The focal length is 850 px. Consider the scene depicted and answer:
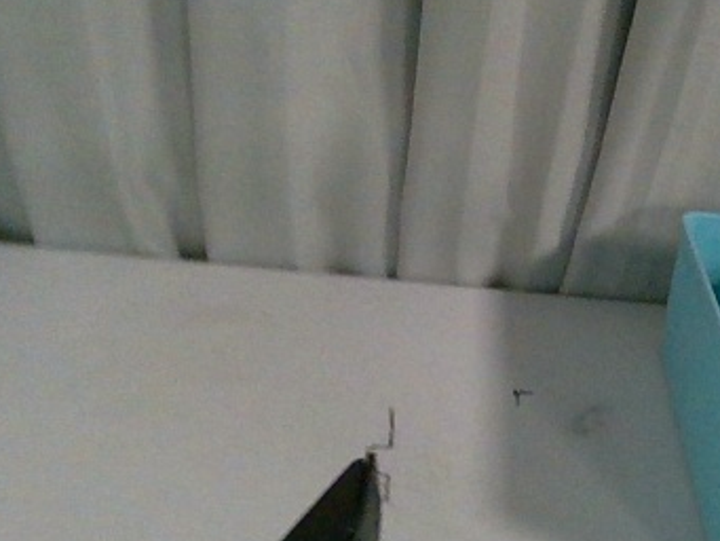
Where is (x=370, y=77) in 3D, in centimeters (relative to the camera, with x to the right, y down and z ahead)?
(0.8, -11.7, 52.0)

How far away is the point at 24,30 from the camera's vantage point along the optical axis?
51.3 cm

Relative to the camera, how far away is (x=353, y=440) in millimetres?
489

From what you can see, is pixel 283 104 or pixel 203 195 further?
pixel 203 195

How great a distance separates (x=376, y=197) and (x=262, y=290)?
0.341 ft

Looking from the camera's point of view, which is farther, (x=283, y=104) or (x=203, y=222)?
(x=203, y=222)

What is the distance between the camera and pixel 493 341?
0.564 metres

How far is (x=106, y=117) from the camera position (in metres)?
0.546

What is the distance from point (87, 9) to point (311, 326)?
23.0cm

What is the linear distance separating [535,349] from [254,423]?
191mm

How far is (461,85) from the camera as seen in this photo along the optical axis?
49.9 cm

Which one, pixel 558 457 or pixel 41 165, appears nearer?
pixel 558 457

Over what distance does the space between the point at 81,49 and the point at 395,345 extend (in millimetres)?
259

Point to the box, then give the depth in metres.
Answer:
(718, 470), 0.405 metres

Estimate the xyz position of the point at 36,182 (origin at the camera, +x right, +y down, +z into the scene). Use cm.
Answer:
(-20.7, -5.7, 58.3)

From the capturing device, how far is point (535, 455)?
48.2 centimetres

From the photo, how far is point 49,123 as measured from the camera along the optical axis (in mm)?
553

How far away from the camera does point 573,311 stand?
1.948 feet
